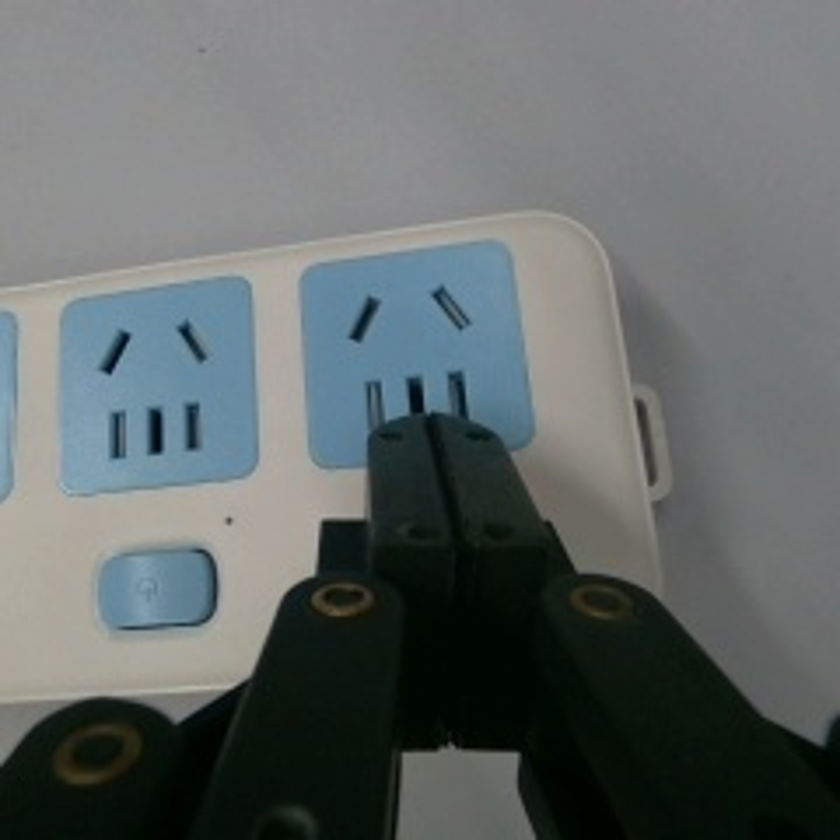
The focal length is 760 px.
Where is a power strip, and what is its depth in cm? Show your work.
Location: (19, 481)
Endpoints: (105, 274), (167, 689)
Size in pixels = √((167 − 105)² + (689 − 274)²) = 420 px
True size ≈ 6.9 cm
Distance from the camera = focal length × true size ÷ size in pixels = 760 × 6.9 ÷ 420 = 12.5 cm
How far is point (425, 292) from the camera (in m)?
0.120
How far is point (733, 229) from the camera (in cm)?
14.3
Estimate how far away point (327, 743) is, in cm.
5.3
